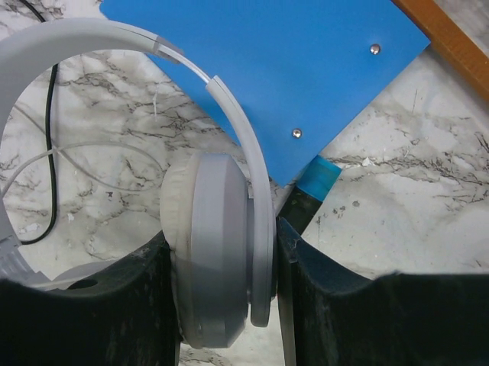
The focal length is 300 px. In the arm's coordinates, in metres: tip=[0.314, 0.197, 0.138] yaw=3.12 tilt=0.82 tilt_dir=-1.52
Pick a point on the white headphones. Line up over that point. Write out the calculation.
White headphones: at (219, 234)
Where the gripper would land: (235, 224)
Error right in the image: about 0.001 m
Error up in the image: about 0.005 m (measured in the arm's xy plane; from this camera angle, the point appears below the landing spot)
Image right, in the arm's axes = (cos(yaw), sin(yaw)) = (cos(3.12), sin(3.12)) = (-1.000, 0.022)
Image up, in the arm's axes = (-sin(yaw), cos(yaw)) = (-0.022, -1.000)
Move = error right * image right + error up * image up = 0.001 * (-1.000, 0.022) + 0.005 * (-0.022, -1.000) = (-0.001, -0.005) m
Goal = tip + move = (0.314, 0.197) + (-0.001, -0.005) = (0.313, 0.192) m
Length of the move = sqrt((-0.001)^2 + (-0.005)^2) = 0.005 m
Lined up already (within 0.02 m)? 0.005 < 0.02, so yes
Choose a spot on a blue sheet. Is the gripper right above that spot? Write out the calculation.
Blue sheet: at (296, 61)
Where the gripper would land: (235, 224)
Error right in the image: about 0.039 m
Error up in the image: about 0.114 m
Image right, in the arm's axes = (cos(yaw), sin(yaw)) = (cos(3.12), sin(3.12)) = (-1.000, 0.022)
Image up, in the arm's axes = (-sin(yaw), cos(yaw)) = (-0.022, -1.000)
Move = error right * image right + error up * image up = 0.039 * (-1.000, 0.022) + 0.114 * (-0.022, -1.000) = (-0.042, -0.113) m
Goal = tip + move = (0.314, 0.197) + (-0.042, -0.113) = (0.272, 0.084) m
Length of the move = sqrt((-0.042)^2 + (-0.113)^2) = 0.121 m
Lined up (within 0.02 m)? 0.121 >= 0.02, so no
